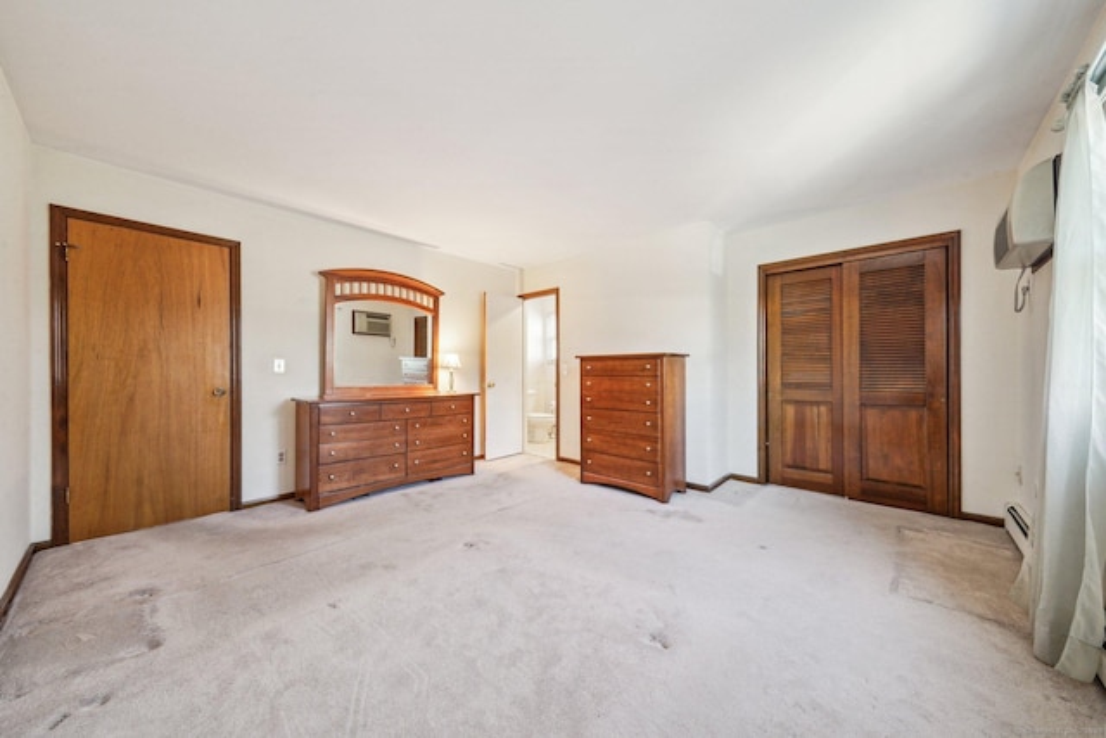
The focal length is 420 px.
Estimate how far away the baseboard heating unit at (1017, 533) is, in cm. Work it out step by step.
Edge pixels: (1004, 505), (1031, 552)
Real size ≈ 33.1 cm
Size in the image = sqrt((1031 - 1004)^2 + (552 - 505)^2) = 54 px
Depth = focal length * real size / size in the image = 420 * 33.1 / 54 = 257.4 cm
